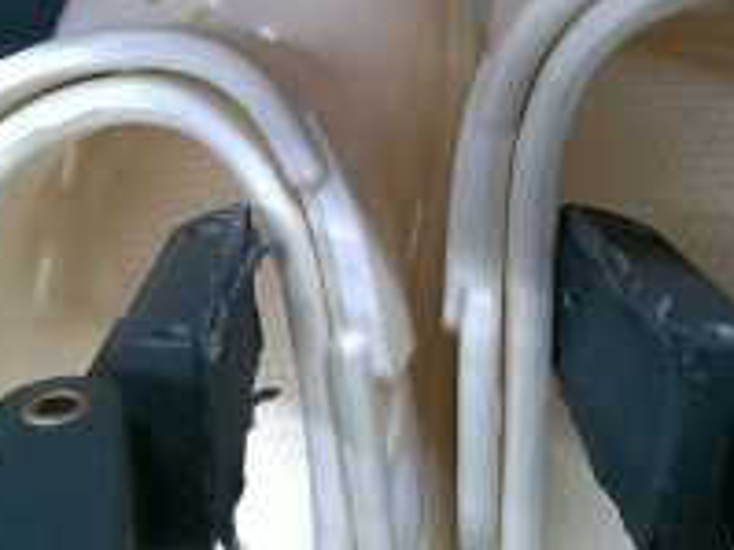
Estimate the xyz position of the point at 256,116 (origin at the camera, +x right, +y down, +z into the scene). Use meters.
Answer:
(-0.013, -0.019, 0.093)

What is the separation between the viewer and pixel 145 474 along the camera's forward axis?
76 mm

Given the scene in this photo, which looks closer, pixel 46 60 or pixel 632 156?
pixel 46 60

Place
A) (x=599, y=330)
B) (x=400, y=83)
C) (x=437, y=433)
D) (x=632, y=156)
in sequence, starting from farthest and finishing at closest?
(x=632, y=156)
(x=400, y=83)
(x=437, y=433)
(x=599, y=330)

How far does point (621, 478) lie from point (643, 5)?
0.048 meters

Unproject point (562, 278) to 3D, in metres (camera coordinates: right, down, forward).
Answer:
(0.023, 0.000, 0.096)

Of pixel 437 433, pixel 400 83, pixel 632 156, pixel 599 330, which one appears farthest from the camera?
pixel 632 156

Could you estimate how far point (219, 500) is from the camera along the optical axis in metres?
0.079

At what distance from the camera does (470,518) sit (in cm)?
10.0

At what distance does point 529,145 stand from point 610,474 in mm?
36

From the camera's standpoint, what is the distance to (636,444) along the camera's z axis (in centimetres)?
8.0

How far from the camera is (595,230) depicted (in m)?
0.093

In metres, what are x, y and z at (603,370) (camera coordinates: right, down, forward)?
(0.025, 0.010, 0.086)

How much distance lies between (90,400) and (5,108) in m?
0.052

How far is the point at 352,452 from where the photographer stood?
9.5 centimetres

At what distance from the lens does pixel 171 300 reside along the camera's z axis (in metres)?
0.080

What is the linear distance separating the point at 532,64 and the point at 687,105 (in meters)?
0.081

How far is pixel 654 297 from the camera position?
79 mm

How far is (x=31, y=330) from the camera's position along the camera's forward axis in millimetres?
155

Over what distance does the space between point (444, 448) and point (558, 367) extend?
24 mm

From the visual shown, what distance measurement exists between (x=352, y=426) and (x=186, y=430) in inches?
0.98

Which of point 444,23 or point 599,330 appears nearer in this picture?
point 599,330
